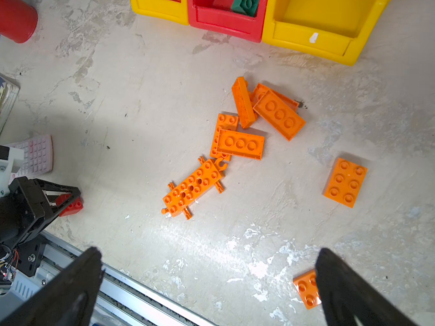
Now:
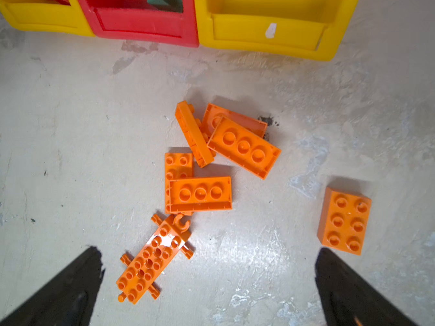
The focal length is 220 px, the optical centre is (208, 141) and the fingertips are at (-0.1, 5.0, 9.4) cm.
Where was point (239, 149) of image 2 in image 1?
[275, 116]
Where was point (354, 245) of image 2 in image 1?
[349, 199]
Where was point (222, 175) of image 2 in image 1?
[258, 135]
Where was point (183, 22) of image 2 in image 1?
[254, 23]
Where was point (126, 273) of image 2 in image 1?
[172, 192]
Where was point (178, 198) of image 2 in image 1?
[223, 144]
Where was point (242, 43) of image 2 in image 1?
[292, 44]
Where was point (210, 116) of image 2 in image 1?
[257, 92]
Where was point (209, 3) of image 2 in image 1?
[275, 14]
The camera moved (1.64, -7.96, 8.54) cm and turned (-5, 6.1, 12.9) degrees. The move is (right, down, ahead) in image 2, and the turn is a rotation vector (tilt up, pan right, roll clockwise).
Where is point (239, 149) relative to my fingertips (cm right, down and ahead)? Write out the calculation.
In image 1: (275, 116)
Lens distortion: small
Corrected for the turn = (275, 116) rotated by (5, -6.1, -12.9) degrees = (242, 86)
Parallax in y = 86 - 149 = -63 px
Pixels from centre = 86 - 141 = -55 px
Depth = (focal length * move down - pixels from centre * move ahead) / parallax = (220 * (-7.96) - (-55) * 8.54) / (-63) = (-1751.2 - (-469.7)) / (-63) = -1281.5 / (-63) = 20.3 cm
Right of the camera = (x - centre x) * depth / focal length = (239 - 208) * 20.3 / 220 = 2.9 cm
Down from the camera = (y - centre y) * depth / focal length = (149 - 141) * 20.3 / 220 = 0.7 cm
Offset = (right, down, depth) - fingertips = (2.9, 0.7, 20.3) - (-0.1, 5.0, 9.4) = (3.0, -4.3, 10.9) cm
If I closed now, would that point be between the fingertips? no
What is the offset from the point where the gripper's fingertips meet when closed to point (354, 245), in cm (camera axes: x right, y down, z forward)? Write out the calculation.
In image 1: (349, 199)
Lens distortion: small
Corrected for the turn = (349, 199) rotated by (5, -6.1, -12.9) degrees = (323, 148)
Parallax in y = 148 - 245 = -97 px
Pixels from centre = 148 - 141 = 7 px
Depth = (focal length * move down - pixels from centre * move ahead) / parallax = (220 * (-7.96) - 7 * 8.54) / (-97) = (-1751.2 - 59.78) / (-97) = -1810.98 / (-97) = 18.7 cm
Right of the camera ~ 12.5 cm
Down from the camera ~ 8.4 cm
Offset = (right, down, depth) - fingertips = (12.5, 8.4, 18.7) - (-0.1, 5.0, 9.4) = (12.6, 3.4, 9.3) cm
If I closed now, would that point be between the fingertips? no
